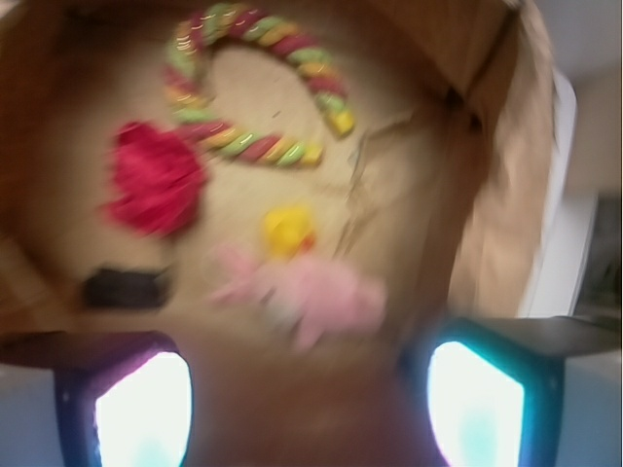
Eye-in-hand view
The range from the camera to the bunny is 6.8 inches.
To fit around the red cloth, the fingers should spread 1.6 inches.
The red cloth lies at roughly 5.9 inches from the camera.
Between the bunny seen at x=312, y=292 and the red cloth seen at x=159, y=179, the distance is 3.8 inches.
